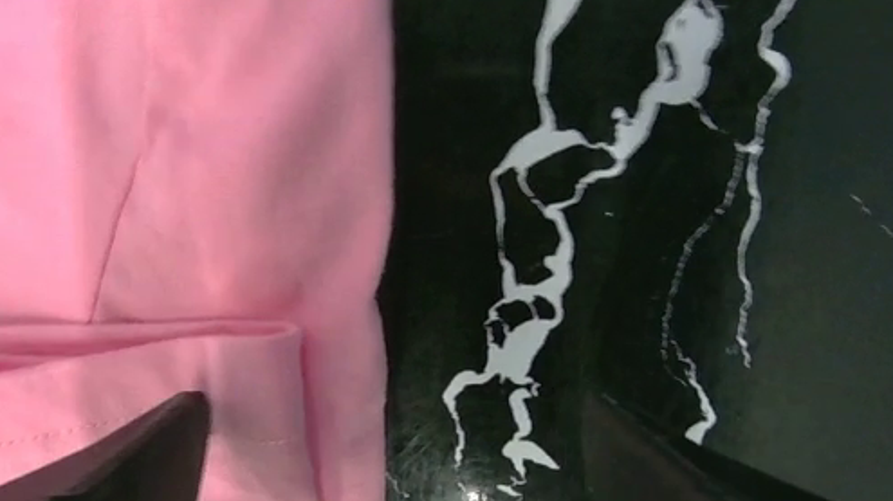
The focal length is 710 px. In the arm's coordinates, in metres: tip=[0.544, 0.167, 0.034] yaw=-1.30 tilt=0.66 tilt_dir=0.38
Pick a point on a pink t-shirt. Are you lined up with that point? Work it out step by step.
Pink t-shirt: pixel (89, 116)
Where the gripper would land if lowered vertically: (400, 384)
Offset right in the picture ≈ -0.062 m
Offset up in the picture ≈ 0.061 m
Picture right, in the arm's axes = (cos(yaw), sin(yaw)) = (cos(-1.30), sin(-1.30)) = (0.267, -0.964)
Picture up, in the arm's axes = (-sin(yaw), cos(yaw)) = (0.964, 0.267)
Move = offset right × picture right + offset up × picture up = -0.062 × (0.267, -0.964) + 0.061 × (0.964, 0.267) = (0.042, 0.076) m
Goal = tip + move = (0.544, 0.167) + (0.042, 0.076) = (0.586, 0.243) m
Distance to move = √(0.042² + 0.076²) = 0.087 m
Lined up (within 0.02 m)? 0.087 ≥ 0.02, so no
